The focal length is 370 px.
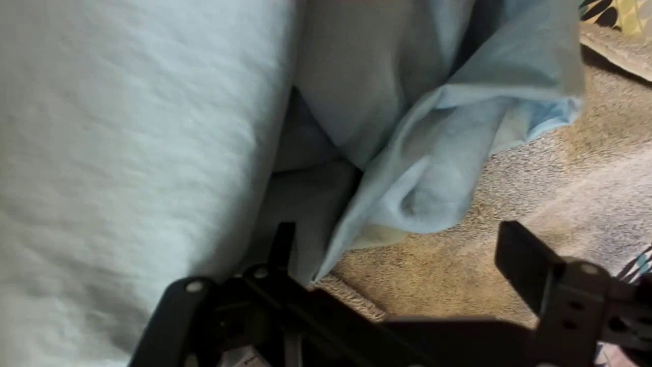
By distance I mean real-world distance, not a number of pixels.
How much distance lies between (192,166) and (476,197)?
0.223 meters

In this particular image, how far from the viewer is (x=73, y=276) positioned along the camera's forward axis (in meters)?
0.124

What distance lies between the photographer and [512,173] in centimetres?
27.9

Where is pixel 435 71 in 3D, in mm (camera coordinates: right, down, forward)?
(49, -53, 172)

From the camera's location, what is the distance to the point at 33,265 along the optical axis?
120 mm

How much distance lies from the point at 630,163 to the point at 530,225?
99 mm

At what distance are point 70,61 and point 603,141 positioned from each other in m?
0.346

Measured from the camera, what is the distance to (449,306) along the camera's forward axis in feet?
1.023

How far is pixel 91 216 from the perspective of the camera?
0.122 meters

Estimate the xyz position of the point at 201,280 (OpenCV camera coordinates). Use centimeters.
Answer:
(-3.7, 2.8, 11.0)

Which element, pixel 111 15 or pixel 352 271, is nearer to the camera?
pixel 111 15

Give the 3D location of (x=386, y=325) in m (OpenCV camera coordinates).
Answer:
(0.015, 0.035, 0.095)

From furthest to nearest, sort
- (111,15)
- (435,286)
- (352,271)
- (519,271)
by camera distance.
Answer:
(435,286) > (352,271) > (519,271) > (111,15)

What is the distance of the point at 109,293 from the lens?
12.7cm

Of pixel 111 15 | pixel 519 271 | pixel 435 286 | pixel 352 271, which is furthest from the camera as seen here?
pixel 435 286

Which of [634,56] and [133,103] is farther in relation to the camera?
[634,56]

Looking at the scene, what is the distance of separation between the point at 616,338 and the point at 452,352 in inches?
2.65

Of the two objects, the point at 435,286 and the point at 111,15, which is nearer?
the point at 111,15

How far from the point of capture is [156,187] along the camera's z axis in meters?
0.123

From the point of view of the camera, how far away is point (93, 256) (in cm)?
12.5

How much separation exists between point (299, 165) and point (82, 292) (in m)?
0.098

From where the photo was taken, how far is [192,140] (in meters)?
0.119

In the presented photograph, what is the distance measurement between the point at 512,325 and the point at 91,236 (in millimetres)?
129
